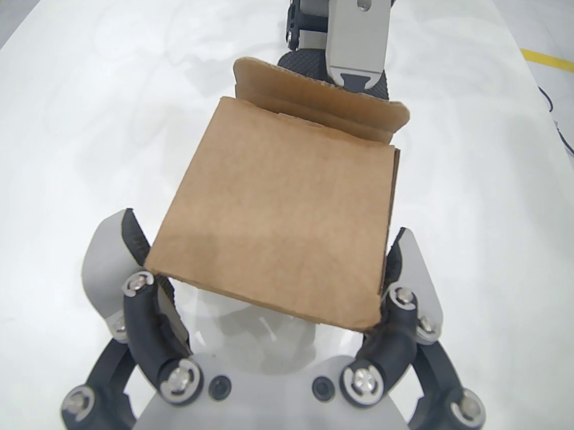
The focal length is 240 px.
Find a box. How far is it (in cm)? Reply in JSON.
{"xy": [279, 209], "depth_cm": 9.2}
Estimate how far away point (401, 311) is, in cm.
7.8
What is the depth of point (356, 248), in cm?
9.1
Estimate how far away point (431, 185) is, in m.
0.199
